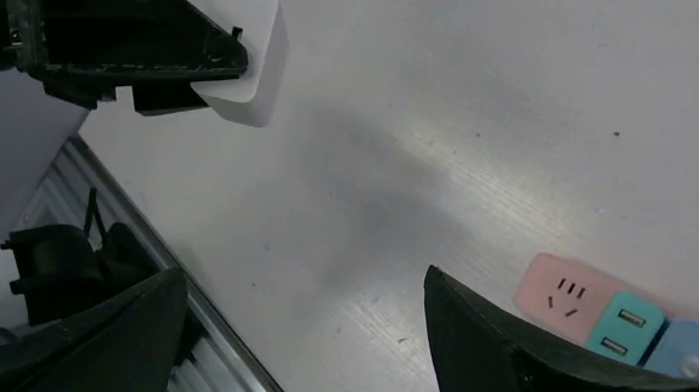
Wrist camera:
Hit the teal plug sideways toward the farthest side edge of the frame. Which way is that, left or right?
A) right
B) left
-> B
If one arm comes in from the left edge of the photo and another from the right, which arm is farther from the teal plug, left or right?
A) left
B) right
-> A
